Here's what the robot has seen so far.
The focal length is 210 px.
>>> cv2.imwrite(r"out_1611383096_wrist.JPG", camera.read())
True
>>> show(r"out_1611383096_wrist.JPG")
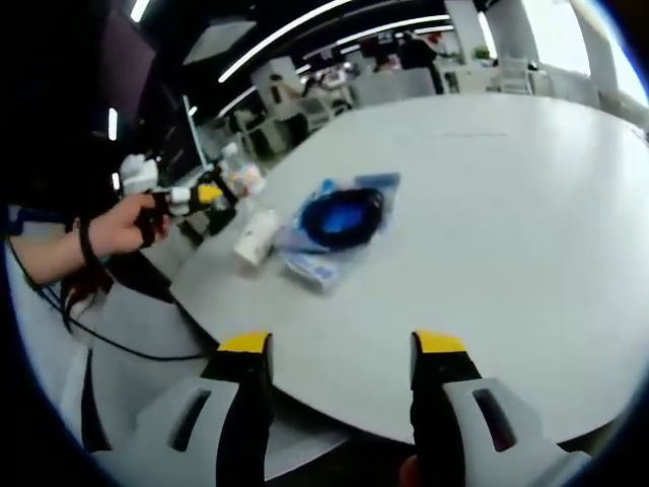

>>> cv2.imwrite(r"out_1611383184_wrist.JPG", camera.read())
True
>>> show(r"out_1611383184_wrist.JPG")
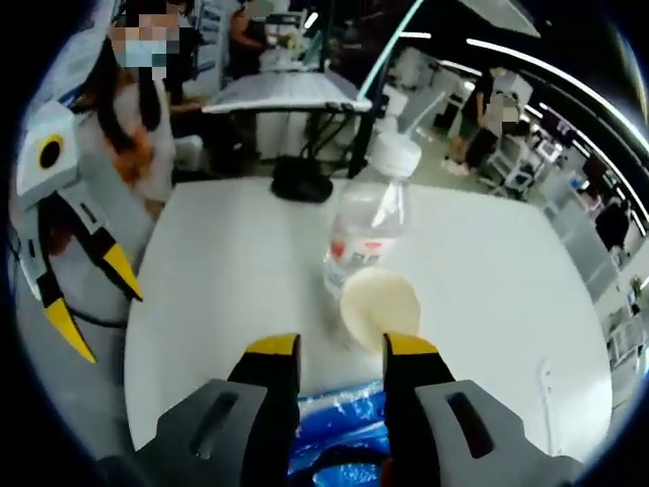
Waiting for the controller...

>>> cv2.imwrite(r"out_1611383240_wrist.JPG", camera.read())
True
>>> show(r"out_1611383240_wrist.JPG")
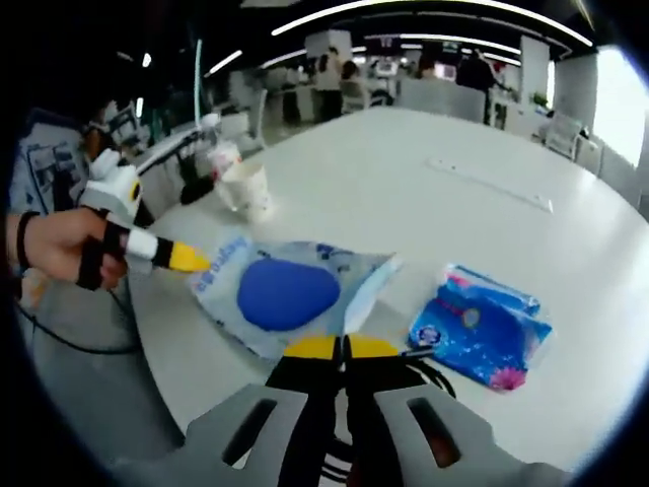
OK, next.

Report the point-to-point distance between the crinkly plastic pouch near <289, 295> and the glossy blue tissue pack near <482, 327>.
about 18.1 centimeters
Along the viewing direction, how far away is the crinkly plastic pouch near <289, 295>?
about 18.7 centimeters
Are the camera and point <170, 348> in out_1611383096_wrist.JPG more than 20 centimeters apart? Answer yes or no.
yes
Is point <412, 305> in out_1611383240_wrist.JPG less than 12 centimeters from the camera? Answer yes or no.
no
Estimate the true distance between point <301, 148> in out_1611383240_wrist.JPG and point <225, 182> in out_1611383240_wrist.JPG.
about 33.5 centimeters
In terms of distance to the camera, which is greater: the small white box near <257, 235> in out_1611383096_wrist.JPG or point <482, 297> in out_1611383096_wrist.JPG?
the small white box near <257, 235> in out_1611383096_wrist.JPG
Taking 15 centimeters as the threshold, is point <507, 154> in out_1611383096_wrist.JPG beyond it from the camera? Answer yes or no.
yes
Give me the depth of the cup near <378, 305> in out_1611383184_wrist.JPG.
about 16.4 centimeters
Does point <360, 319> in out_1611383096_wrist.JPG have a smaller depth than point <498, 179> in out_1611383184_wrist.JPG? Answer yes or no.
yes
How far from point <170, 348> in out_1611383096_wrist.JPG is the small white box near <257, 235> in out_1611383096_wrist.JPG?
about 25.6 centimeters
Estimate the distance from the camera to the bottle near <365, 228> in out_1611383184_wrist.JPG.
about 15.5 centimeters
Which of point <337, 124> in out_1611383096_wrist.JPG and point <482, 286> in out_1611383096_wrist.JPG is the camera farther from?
point <337, 124> in out_1611383096_wrist.JPG
